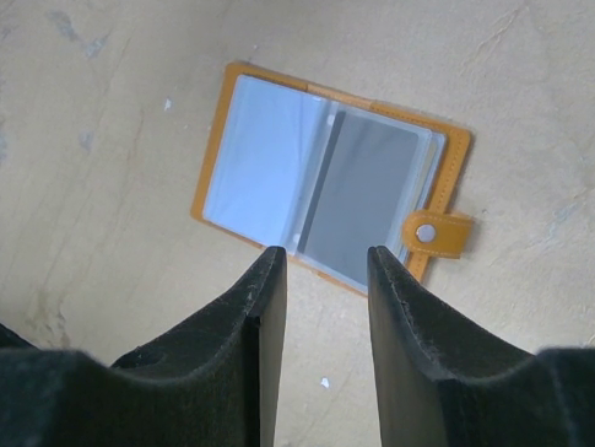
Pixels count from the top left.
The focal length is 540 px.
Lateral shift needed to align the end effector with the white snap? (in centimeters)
Taken left-right from the claw, the white snap is located 4.8 cm to the right.

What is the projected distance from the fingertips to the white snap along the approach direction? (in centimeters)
Counting only the direction the gripper points, the white snap is ahead of the jaw tips by 6.6 cm.

